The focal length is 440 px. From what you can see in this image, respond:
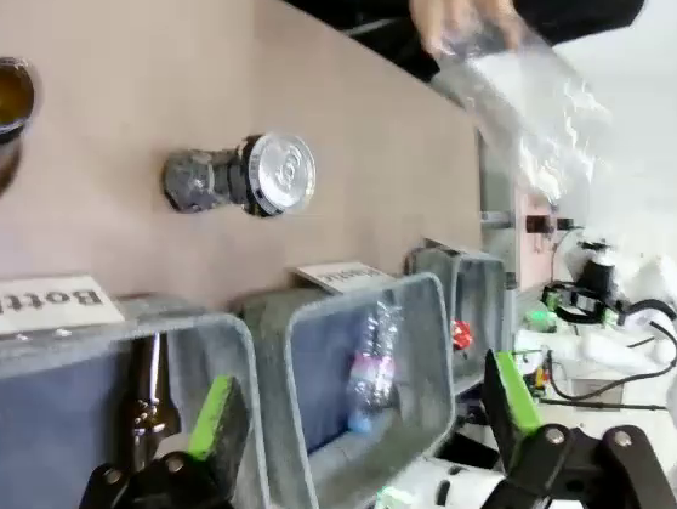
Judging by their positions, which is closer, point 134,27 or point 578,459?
point 578,459

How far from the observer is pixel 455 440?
2.509 metres

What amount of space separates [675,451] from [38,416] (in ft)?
12.473

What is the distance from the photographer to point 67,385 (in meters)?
0.275

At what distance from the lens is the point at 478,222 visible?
965 millimetres

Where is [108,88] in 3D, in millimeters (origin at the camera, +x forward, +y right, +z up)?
(302, -184, 133)

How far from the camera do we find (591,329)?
71.44 inches

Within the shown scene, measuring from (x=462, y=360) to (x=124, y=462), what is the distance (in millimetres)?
711

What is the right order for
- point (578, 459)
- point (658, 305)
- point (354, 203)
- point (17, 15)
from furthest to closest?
point (658, 305)
point (354, 203)
point (17, 15)
point (578, 459)

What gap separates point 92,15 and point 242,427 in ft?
1.102

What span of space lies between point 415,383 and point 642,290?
0.490 metres

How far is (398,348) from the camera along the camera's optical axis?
60.5 cm

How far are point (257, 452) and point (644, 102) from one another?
357.1 centimetres

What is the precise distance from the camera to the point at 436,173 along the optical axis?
78.3cm

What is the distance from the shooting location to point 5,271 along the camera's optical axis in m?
0.244

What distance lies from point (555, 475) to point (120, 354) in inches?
12.68

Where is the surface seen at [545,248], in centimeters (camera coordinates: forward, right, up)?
(207.2, 105.2, 3.3)

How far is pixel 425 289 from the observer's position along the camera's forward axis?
22.70 inches

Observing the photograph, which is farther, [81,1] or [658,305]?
[658,305]

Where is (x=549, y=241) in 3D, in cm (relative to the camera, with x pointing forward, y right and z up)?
(213.1, 110.4, 7.2)

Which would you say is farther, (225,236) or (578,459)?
(225,236)

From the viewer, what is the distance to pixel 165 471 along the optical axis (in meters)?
0.091

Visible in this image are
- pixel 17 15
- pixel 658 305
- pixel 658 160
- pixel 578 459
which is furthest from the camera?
pixel 658 160
